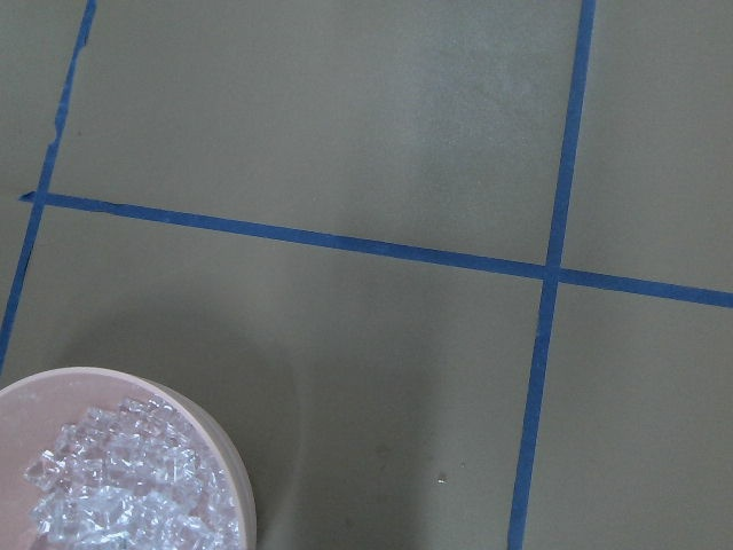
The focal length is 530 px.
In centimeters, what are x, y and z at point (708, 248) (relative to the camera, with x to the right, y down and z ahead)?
(23.5, -1.7, 36.4)

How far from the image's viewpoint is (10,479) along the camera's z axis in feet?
1.149

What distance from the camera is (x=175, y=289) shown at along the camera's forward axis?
406 mm

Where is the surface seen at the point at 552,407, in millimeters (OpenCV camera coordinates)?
(126, 91, 361)

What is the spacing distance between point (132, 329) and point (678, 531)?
40.6 cm

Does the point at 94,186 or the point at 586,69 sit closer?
the point at 586,69

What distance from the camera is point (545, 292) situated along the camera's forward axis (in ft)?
1.222

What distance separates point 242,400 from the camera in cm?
38.7

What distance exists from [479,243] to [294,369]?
0.532 ft

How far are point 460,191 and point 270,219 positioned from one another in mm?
145

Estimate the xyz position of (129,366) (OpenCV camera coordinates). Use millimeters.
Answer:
(-180, 70, 401)

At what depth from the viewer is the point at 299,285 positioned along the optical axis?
0.395m

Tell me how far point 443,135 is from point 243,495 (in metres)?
0.280

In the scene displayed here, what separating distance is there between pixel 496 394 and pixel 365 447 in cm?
9.8

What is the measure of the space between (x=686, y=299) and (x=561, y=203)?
10.6 cm

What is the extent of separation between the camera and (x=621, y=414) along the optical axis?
0.355 m

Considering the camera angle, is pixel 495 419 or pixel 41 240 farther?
pixel 41 240

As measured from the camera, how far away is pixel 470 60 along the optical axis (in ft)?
1.325

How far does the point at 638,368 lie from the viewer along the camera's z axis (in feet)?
1.175

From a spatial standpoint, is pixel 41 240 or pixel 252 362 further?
pixel 41 240

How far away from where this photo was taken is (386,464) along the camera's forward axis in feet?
1.209

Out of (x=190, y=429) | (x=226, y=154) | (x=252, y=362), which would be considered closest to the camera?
(x=190, y=429)

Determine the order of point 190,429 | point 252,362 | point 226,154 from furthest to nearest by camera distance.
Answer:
point 226,154 → point 252,362 → point 190,429
